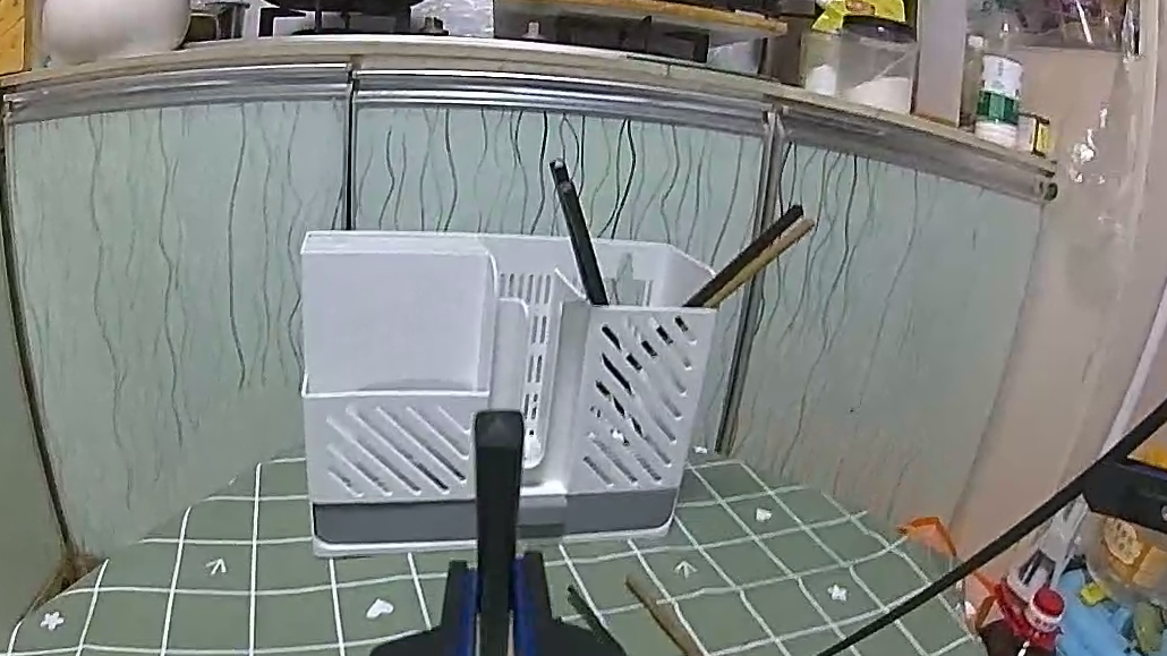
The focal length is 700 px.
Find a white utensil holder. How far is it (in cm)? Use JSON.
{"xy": [428, 332], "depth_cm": 38.7}
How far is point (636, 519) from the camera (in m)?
0.455
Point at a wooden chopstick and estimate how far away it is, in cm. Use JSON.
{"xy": [661, 613], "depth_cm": 38.7}
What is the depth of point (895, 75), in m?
0.681
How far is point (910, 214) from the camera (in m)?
0.693
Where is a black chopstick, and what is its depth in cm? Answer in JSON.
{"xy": [579, 235], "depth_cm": 33.8}
